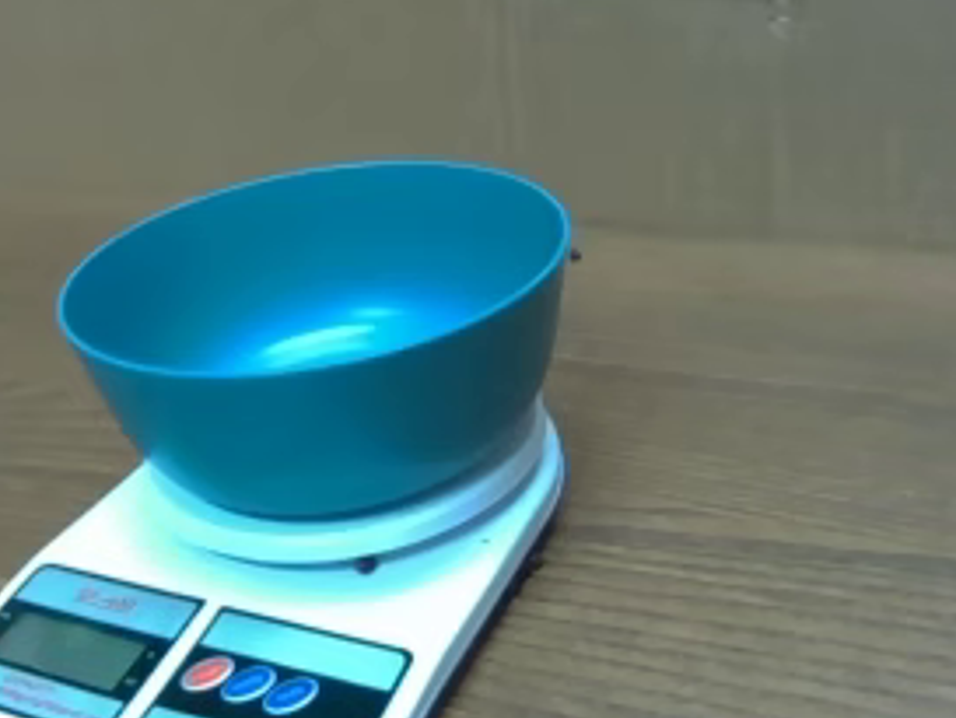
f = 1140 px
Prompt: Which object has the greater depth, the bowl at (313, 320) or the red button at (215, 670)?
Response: the bowl

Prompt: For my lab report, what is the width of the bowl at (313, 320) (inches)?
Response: 5.4in

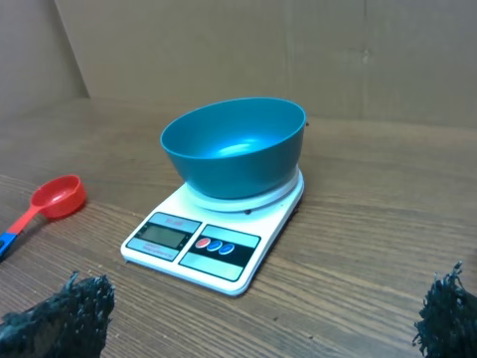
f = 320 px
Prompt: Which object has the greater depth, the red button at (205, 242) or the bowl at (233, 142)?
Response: the bowl

